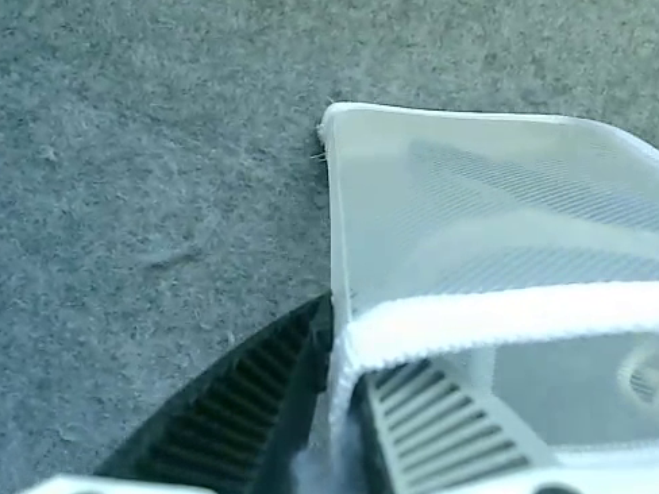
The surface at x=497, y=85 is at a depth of 29.4 cm.
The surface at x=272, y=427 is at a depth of 9.7 cm.
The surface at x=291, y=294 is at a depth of 29.5 cm.
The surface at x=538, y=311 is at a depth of 10.6 cm.
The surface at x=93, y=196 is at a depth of 29.5 cm.
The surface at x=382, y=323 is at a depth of 11.0 cm.
